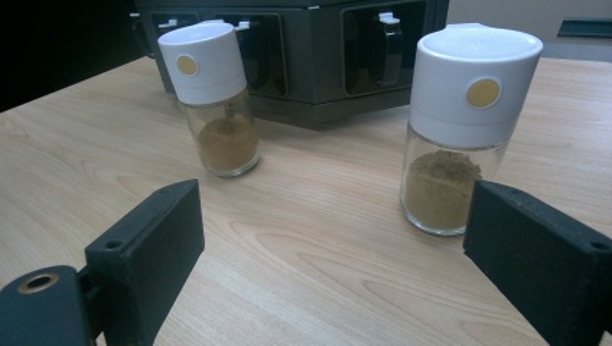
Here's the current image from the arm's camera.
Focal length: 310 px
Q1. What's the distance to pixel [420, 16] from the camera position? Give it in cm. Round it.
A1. 30 cm.

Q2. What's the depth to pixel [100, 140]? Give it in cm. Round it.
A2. 42 cm.

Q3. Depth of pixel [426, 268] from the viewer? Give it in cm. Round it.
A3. 22 cm.

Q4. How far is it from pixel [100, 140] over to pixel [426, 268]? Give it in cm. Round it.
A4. 43 cm.

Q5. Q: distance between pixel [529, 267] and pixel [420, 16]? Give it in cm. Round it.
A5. 29 cm.

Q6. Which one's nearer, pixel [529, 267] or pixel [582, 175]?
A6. Pixel [529, 267].

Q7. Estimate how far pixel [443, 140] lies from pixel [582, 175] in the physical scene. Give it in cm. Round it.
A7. 19 cm.

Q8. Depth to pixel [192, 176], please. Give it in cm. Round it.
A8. 33 cm.

